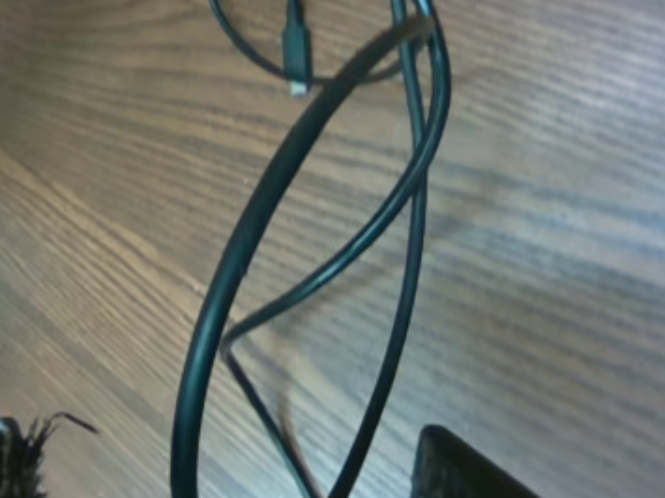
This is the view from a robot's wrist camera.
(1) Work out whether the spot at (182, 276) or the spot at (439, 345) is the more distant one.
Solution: spot at (182, 276)
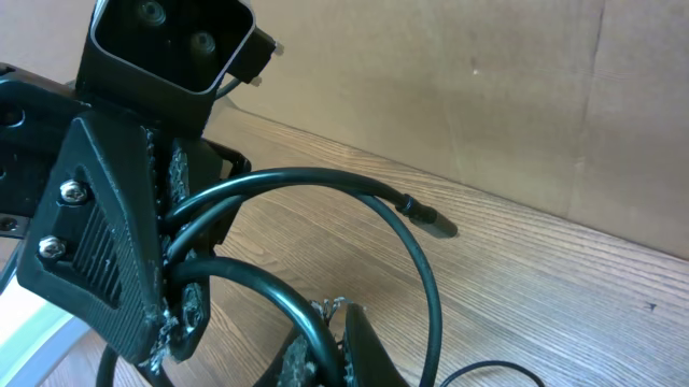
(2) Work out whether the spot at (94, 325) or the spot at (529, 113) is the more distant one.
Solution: spot at (529, 113)
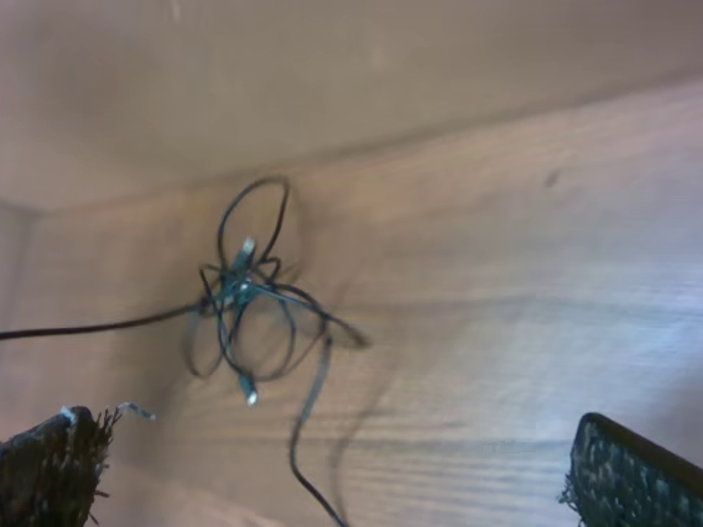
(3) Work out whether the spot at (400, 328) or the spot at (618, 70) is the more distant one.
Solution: spot at (400, 328)
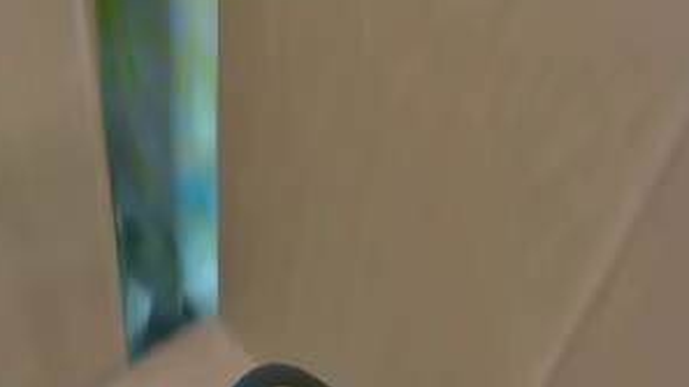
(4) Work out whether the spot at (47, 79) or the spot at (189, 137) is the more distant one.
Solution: spot at (189, 137)
